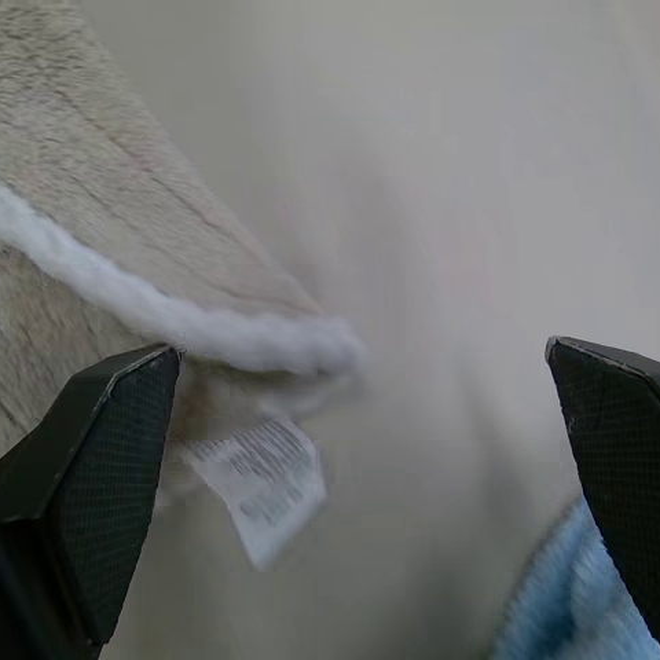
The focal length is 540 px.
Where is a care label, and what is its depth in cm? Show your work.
Pixel: (264, 481)
Opposite edges: (236, 432), (300, 529)
Apparent size = √((300 − 236)² + (529 − 432)²) = 116 px
Physical size ≈ 2.8 cm
Distance from the camera = focal length × physical size ÷ apparent size = 540 × 2.8 ÷ 116 = 13.0 cm
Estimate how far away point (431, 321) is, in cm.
16.9
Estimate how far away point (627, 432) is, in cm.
7.7
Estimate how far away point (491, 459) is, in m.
0.17
